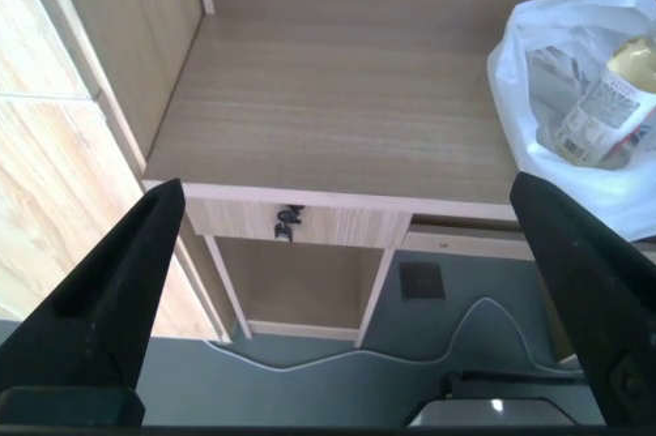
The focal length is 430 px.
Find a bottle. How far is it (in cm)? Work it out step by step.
Location: (650, 64)
Opposite edges: (608, 61), (655, 106)
Size in the image = sqrt((655 - 608)**2 + (106 - 61)**2) = 65 px
Physical size ~ 6.3 cm
Distance from the camera = focal length * physical size / size in the image = 430 * 6.3 / 65 = 41.7 cm
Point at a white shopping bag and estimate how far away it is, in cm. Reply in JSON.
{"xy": [565, 33], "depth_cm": 53.3}
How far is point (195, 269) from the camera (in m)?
0.718
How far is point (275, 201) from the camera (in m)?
0.492
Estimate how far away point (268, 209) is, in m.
0.523
